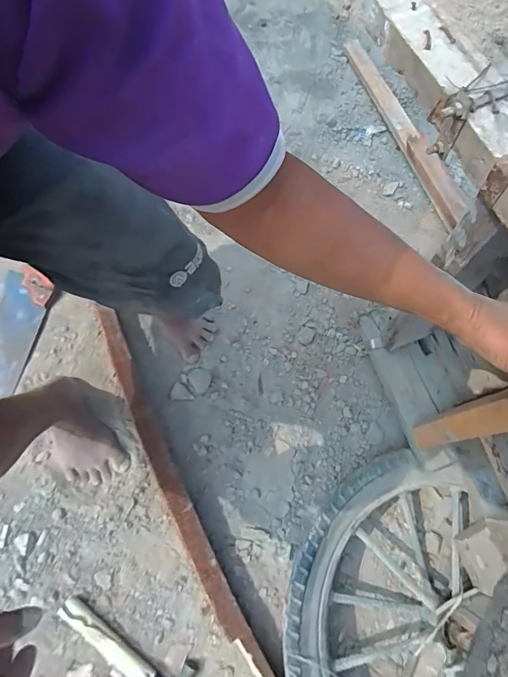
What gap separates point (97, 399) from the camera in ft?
3.460

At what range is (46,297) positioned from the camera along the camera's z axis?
111.9cm

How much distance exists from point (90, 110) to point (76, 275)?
1.231 feet

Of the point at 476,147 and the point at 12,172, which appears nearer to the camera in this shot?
the point at 476,147

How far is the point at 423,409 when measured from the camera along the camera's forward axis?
2.753 feet

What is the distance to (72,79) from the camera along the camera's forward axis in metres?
0.197

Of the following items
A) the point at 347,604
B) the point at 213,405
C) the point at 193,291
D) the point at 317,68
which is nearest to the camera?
the point at 193,291

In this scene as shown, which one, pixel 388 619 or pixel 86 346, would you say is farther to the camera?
pixel 86 346

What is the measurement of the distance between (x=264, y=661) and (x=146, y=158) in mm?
882

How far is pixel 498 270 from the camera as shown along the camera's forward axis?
601mm

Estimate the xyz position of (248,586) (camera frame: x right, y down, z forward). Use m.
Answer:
(0.007, 0.438, 0.948)

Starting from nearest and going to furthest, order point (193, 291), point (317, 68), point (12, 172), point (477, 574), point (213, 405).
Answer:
point (12, 172)
point (193, 291)
point (477, 574)
point (213, 405)
point (317, 68)

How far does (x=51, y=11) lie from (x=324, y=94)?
4.396ft

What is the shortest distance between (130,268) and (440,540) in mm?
816

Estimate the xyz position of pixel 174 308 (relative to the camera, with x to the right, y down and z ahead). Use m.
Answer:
(-0.098, -0.051, 0.609)

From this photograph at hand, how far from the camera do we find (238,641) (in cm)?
87.9

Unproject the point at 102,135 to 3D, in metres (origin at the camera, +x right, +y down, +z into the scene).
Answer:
(-0.081, -0.115, 0.242)

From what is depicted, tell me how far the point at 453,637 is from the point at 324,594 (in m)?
0.216

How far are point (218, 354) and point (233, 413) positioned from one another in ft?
0.443

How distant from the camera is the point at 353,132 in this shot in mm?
1219

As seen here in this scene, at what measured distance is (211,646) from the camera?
93.8cm

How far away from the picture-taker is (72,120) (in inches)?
8.97

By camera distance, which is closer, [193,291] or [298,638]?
[193,291]
